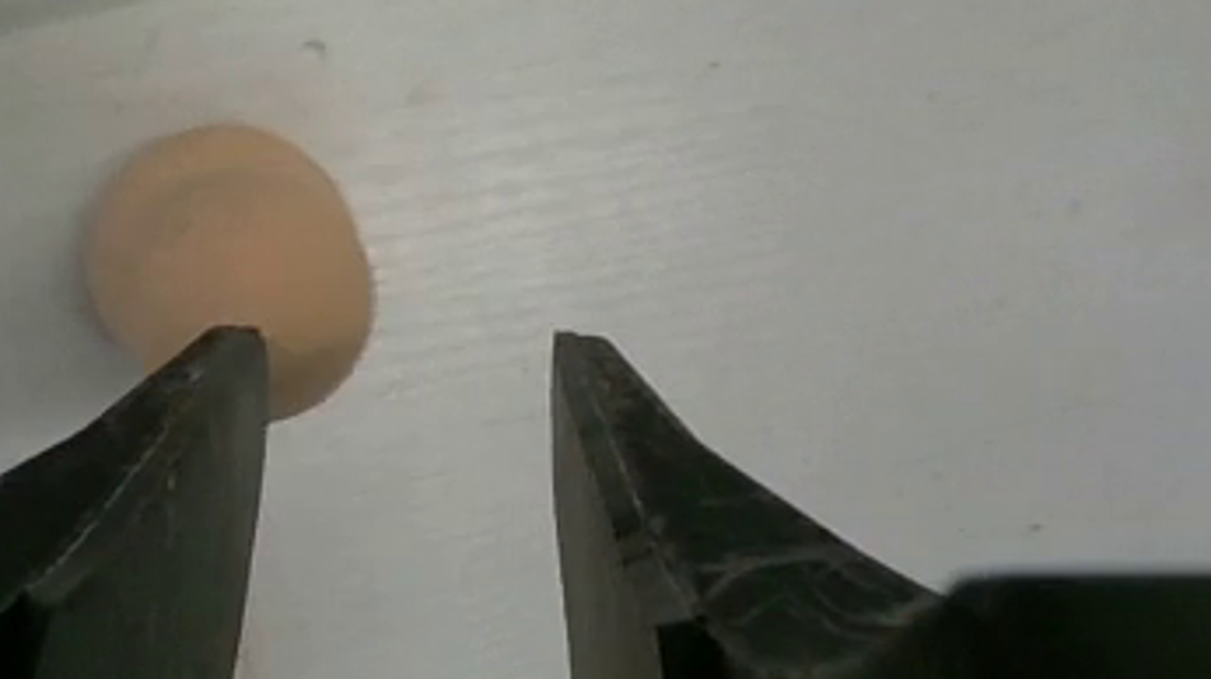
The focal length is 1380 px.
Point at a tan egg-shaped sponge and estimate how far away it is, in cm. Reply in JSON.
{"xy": [218, 229], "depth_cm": 17.8}
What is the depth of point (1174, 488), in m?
0.28
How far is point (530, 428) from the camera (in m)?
0.24
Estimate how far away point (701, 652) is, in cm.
6.2
